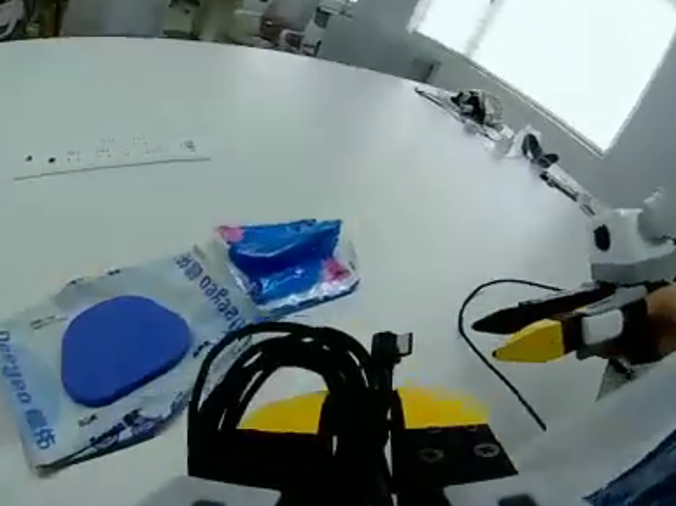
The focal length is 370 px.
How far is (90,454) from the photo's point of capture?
16.9cm

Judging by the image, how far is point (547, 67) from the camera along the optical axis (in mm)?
1798

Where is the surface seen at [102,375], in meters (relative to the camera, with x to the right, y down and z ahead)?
(-0.162, 0.086, 0.206)

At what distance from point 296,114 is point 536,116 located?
186.6cm

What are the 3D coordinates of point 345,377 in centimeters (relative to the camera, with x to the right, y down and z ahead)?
(0.2, 4.2, 12.1)

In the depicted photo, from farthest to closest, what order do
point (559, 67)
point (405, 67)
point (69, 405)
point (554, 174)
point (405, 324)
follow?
point (405, 67) → point (559, 67) → point (554, 174) → point (405, 324) → point (69, 405)

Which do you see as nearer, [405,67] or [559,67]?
[559,67]

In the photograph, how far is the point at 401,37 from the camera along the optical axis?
241.1 cm

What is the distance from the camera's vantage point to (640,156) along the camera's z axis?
150.7 centimetres

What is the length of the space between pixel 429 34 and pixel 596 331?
2.743 metres

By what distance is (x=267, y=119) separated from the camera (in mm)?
614

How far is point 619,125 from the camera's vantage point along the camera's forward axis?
1.574 meters

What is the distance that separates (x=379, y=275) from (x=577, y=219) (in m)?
0.878

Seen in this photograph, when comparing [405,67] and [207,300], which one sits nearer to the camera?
[207,300]

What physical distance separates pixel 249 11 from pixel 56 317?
3.228m

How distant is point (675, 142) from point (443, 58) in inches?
65.36

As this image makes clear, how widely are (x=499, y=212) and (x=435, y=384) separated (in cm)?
50.1

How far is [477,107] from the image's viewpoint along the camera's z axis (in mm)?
1397

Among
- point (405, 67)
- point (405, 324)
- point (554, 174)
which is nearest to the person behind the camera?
point (405, 324)

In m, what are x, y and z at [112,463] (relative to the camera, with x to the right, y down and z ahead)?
(-0.146, 0.137, 0.176)

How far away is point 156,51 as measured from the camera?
0.699 metres

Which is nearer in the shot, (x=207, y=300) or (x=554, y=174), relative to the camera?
(x=207, y=300)

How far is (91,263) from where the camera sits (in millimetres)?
277
